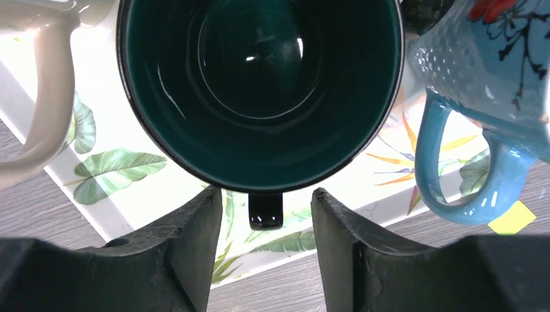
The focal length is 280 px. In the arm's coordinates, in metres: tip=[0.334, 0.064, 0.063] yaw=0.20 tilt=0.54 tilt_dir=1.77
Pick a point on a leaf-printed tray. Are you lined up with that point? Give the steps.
Leaf-printed tray: at (124, 184)
Where the gripper would land: (265, 193)
Gap right in the picture ≈ -0.100 m
Gap up in the picture ≈ -0.015 m, ignoring height (the point only appears above the landing spot because of the viewpoint)
Picture right, in the arm's axes = (cos(yaw), sin(yaw)) = (cos(0.20), sin(0.20)) = (0.980, 0.199)
Picture up, in the arm's axes = (-sin(yaw), cos(yaw)) = (-0.199, 0.980)
Move = gap right × picture right + gap up × picture up = -0.100 × (0.980, 0.199) + (-0.015) × (-0.199, 0.980) = (-0.095, -0.035) m
New position = tip + move = (0.334, 0.064) + (-0.095, -0.035) = (0.239, 0.029) m
Length of the move = √((-0.095)² + (-0.035)²) = 0.101 m
Lined up (within 0.02 m)? 0.101 ≥ 0.02, so no
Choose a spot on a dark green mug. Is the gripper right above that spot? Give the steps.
Dark green mug: at (260, 78)
Where the gripper would land: (265, 193)
Gap right in the picture ≈ -0.003 m
Gap up in the picture ≈ 0.058 m
Picture right, in the arm's axes = (cos(yaw), sin(yaw)) = (cos(0.20), sin(0.20)) = (0.980, 0.199)
Picture up, in the arm's axes = (-sin(yaw), cos(yaw)) = (-0.199, 0.980)
Move = gap right × picture right + gap up × picture up = -0.003 × (0.980, 0.199) + 0.058 × (-0.199, 0.980) = (-0.014, 0.056) m
New position = tip + move = (0.334, 0.064) + (-0.014, 0.056) = (0.320, 0.120) m
Length of the move = √((-0.014)² + 0.056²) = 0.058 m
Lined up (within 0.02 m)? 0.058 ≥ 0.02, so no
